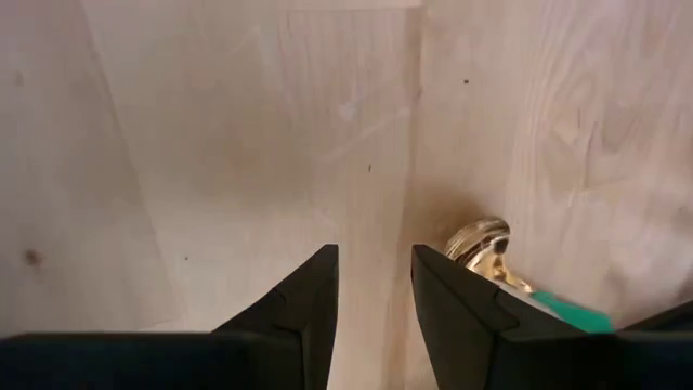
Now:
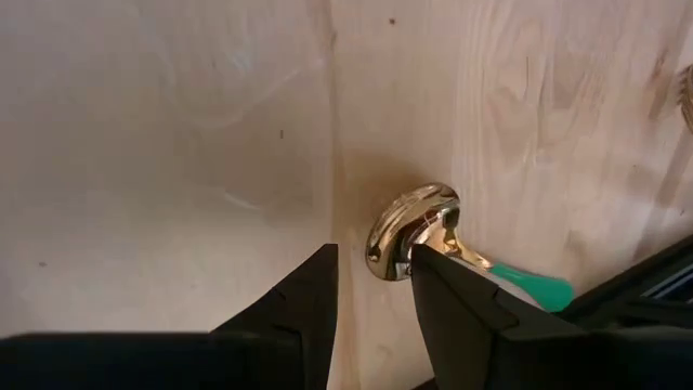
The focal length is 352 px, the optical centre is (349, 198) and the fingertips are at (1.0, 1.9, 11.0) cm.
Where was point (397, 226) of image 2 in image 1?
[459, 251]
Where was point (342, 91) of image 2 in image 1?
[421, 135]
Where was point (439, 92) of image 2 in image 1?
[499, 138]
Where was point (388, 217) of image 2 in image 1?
[453, 243]
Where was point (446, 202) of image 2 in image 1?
[499, 232]
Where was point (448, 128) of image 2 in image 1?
[505, 168]
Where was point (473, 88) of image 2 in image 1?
[529, 135]
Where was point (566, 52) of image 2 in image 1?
[616, 106]
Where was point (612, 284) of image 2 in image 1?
[653, 322]
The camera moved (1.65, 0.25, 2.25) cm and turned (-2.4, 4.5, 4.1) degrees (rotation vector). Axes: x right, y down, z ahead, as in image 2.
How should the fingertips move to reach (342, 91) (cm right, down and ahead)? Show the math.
Same point in image 1: (421, 135)
Lens distortion: small
Corrected for the turn = (421, 135) rotated by (2.4, -4.5, -4.1) degrees = (388, 117)
Shift in x = 388 - 342 = 46 px
Pixels from centre = 388 - 349 = 39 px
Depth = (focal length * move right - pixels from centre * move ahead) / shift = (352 * 1.65 - 39 * 2.25) / 46 = (580.8 - 87.75) / 46 = 493.05 / 46 = 10.7 cm
Right of the camera = (x - centre x) * depth / focal length = (342 - 349) * 10.7 / 352 = -0.2 cm
Down from the camera = (y - centre y) * depth / focal length = (91 - 198) * 10.7 / 352 = -3.3 cm
Offset = (right, down, depth) - fingertips = (-0.2, -3.3, 10.7) - (1.0, 1.9, 11.0) = (-1.2, -5.2, -0.3) cm
Between the fingers? no
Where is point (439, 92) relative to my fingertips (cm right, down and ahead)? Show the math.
Same point in image 1: (499, 138)
Lens distortion: small, but the shift is too small to rely on once the turn is undone
Depth ~ 12.4 cm
Right of the camera = (x - centre x) * depth / focal length = (439 - 349) * 12.4 / 352 = 3.2 cm
Down from the camera = (y - centre y) * depth / focal length = (92 - 198) * 12.4 / 352 = -3.7 cm
Offset = (right, down, depth) - fingertips = (3.2, -3.7, 12.4) - (1.0, 1.9, 11.0) = (2.2, -5.6, 1.4) cm
Between the fingers? no
